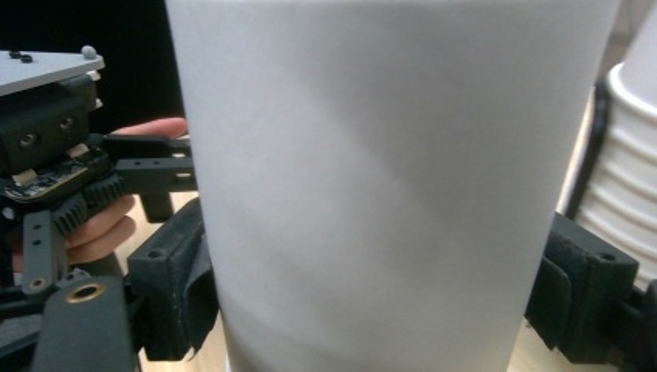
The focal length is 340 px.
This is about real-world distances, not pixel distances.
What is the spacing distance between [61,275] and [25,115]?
71 mm

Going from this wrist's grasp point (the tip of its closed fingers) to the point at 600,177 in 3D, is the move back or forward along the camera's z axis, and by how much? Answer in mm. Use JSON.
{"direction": "forward", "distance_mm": 42}

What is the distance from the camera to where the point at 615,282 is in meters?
0.066

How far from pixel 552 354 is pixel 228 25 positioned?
228 mm

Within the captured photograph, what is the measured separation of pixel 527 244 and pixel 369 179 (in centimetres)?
3.1

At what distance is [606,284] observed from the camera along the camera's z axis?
6.6cm

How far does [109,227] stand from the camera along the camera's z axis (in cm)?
19.1

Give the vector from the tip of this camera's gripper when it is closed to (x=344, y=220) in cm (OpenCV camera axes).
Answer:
(-0.6, -0.2, -6.6)

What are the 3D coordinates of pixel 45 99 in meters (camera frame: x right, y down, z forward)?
(-0.128, -0.039, 0.152)

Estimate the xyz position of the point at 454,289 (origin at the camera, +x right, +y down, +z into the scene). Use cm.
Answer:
(2.0, 1.6, 5.3)

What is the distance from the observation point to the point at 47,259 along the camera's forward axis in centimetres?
13.6

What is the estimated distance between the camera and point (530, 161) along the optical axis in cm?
4.6

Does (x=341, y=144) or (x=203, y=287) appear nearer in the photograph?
(x=341, y=144)

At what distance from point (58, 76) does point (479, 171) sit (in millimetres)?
178

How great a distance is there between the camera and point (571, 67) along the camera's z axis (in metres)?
0.042

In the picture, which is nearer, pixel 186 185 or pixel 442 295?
pixel 442 295

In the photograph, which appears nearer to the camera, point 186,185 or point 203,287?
point 203,287

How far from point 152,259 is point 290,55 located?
4.8 centimetres

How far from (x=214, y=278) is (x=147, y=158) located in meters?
0.150

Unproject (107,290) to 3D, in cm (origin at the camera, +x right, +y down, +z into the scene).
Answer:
(-4.1, 1.9, 6.2)

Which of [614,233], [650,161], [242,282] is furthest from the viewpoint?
[614,233]

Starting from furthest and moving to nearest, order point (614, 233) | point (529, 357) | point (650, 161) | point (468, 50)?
1. point (529, 357)
2. point (614, 233)
3. point (650, 161)
4. point (468, 50)

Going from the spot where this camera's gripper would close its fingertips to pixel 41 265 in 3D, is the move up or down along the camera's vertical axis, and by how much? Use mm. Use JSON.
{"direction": "down", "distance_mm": 26}

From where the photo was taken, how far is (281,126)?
0.043m

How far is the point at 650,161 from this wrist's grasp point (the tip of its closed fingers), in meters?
0.124

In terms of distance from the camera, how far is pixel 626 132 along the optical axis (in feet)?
0.456

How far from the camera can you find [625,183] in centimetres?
14.6
